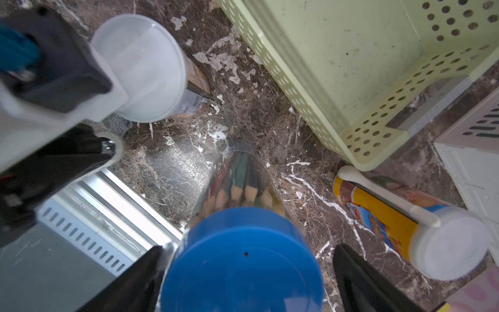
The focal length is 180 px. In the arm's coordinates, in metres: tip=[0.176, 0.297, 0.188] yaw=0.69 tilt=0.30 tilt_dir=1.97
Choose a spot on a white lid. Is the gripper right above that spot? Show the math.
White lid: pixel (143, 53)
Spot straight below the gripper: (238, 169)
Gap right in the picture: about -0.070 m
Gap up in the picture: about 0.111 m
Picture right, in the arm's axes = (cos(yaw), sin(yaw)) = (cos(0.69), sin(0.69)) = (0.771, 0.637)
Picture up, in the arm's axes = (-sin(yaw), cos(yaw)) = (-0.637, 0.771)
Move = gap right * picture right + gap up * picture up = -0.070 * (0.771, 0.637) + 0.111 * (-0.637, 0.771) = (-0.125, 0.041) m
Goal = tip + move = (0.176, 0.297) + (-0.125, 0.041) = (0.051, 0.338) m
Length of the move = sqrt((-0.125)^2 + 0.041^2) = 0.132 m
Lined up (within 0.02 m)? 0.132 >= 0.02, so no
